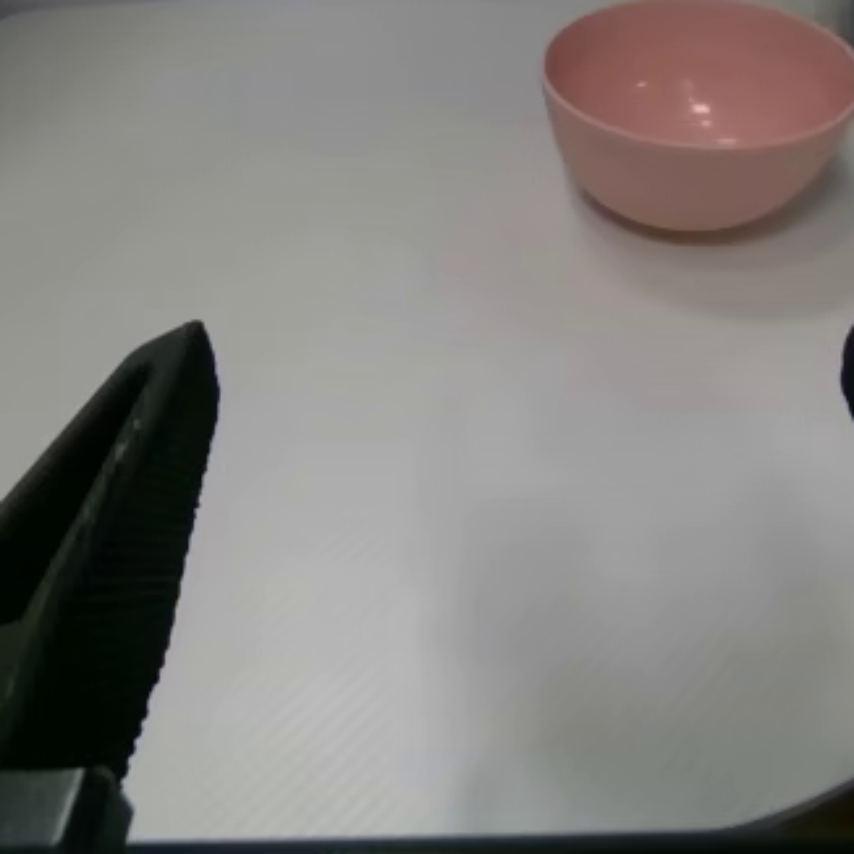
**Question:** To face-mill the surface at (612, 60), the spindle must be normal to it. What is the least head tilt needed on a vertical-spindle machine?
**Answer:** roughly 69 degrees

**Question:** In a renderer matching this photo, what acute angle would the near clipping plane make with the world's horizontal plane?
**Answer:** roughly 40 degrees

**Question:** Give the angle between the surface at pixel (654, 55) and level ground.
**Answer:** roughly 70 degrees

